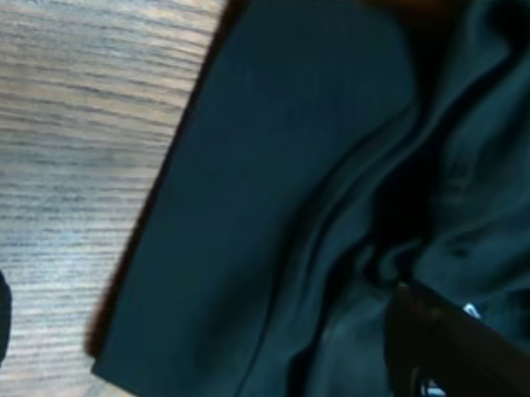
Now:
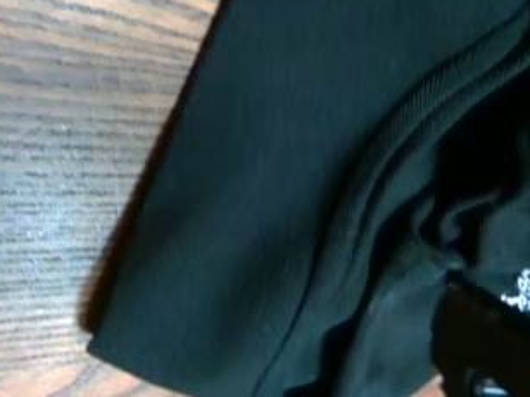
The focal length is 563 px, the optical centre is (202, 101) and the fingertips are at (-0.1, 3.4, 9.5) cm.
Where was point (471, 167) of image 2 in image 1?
[399, 218]
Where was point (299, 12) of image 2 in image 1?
[249, 106]
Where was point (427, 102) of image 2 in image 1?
[353, 170]
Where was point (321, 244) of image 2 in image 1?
[278, 284]
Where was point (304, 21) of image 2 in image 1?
[253, 112]
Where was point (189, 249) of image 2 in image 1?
[171, 288]
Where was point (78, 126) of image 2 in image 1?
[84, 194]
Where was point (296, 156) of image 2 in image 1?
[253, 213]
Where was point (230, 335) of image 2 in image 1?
[206, 360]
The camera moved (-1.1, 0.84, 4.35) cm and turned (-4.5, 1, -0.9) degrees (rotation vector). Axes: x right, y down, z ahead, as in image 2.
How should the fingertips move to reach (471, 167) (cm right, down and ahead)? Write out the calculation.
Match in image 1: (399, 218)
Lens distortion: small
Without the rotation = (399, 218) rotated by (4.5, -1, 0.9) degrees = (384, 175)
Disparity in x = 384 − 471 = -87 px
Pixels from centre = 384 − 202 = 182 px
Depth = (focal length × move right − pixels from centre × move ahead) ÷ disparity = (563 × (-1.1) − 182 × 4.35) ÷ (-87) = (-619.3 − 791.7) ÷ (-87) = -1411 ÷ (-87) = 16.2 cm
Right of the camera = (x − centre x) × depth ÷ focal length = (471 − 202) × 16.2 ÷ 563 = 7.7 cm
Down from the camera = (y − centre y) × depth ÷ focal length = (167 − 101) × 16.2 ÷ 563 = 1.9 cm
From the fingertips = (right, down, depth) − fingertips = (7.7, 1.9, 16.2) − (-0.1, 3.4, 9.5) = (7.8, -1.5, 6.7) cm
Would the fingertips close on that exact spot? no
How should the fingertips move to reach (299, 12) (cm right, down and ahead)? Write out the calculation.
Match in image 1: (249, 106)
Lens distortion: small
Without the rotation = (249, 106) rotated by (4.5, -1, 0.9) degrees = (239, 62)
Disparity in x = 239 − 299 = -60 px
Pixels from centre = 239 − 202 = 37 px
Depth = (focal length × move right − pixels from centre × move ahead) ÷ disparity = (563 × (-1.1) − 37 × 4.35) ÷ (-60) = (-619.3 − 160.95) ÷ (-60) = -780.25 ÷ (-60) = 13.0 cm
Right of the camera = (x − centre x) × depth ÷ focal length = (299 − 202) × 13.0 ÷ 563 = 2.2 cm
Down from the camera = (y − centre y) × depth ÷ focal length = (12 − 101) × 13.0 ÷ 563 = -2.1 cm
From the fingertips = (right, down, depth) − fingertips = (2.2, -2.1, 13.0) − (-0.1, 3.4, 9.5) = (2.3, -5.5, 3.5) cm
Would the fingertips close on that exact spot? no
